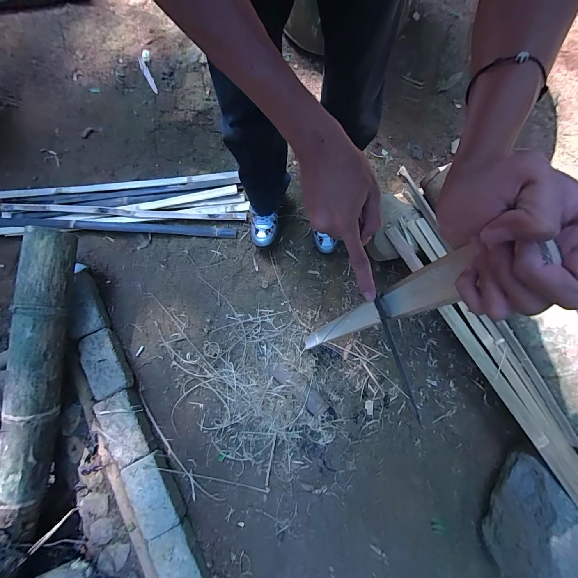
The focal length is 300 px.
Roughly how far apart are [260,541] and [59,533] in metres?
0.590

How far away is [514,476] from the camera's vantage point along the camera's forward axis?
2.688 feet

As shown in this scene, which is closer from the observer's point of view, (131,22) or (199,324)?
(199,324)

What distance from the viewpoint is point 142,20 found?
126.4 centimetres

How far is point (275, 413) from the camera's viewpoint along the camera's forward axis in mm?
939

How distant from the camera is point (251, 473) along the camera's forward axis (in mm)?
940

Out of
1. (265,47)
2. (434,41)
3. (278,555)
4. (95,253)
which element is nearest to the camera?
(265,47)

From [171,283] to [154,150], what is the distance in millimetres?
538

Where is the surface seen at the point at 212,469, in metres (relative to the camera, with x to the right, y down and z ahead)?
(-0.243, 0.572, 0.943)

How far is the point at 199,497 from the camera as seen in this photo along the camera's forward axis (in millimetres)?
928

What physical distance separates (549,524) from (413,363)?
18.97 inches

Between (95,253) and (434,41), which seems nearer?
(95,253)

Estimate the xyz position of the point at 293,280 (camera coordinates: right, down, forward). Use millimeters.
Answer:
(15, -29, 1059)

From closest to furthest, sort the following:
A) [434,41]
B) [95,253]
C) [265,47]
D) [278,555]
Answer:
[265,47] < [278,555] < [95,253] < [434,41]

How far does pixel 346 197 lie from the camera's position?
0.297 meters

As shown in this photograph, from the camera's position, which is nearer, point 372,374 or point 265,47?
point 265,47

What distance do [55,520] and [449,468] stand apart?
1.192 meters

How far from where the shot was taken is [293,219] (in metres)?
1.080

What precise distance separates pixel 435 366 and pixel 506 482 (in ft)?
1.139

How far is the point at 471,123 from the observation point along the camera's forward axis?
211 millimetres

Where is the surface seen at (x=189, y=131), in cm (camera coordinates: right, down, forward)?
(-39.8, -62.9, 118.4)

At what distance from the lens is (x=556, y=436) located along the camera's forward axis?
788 millimetres

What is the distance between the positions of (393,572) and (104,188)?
1.594 metres
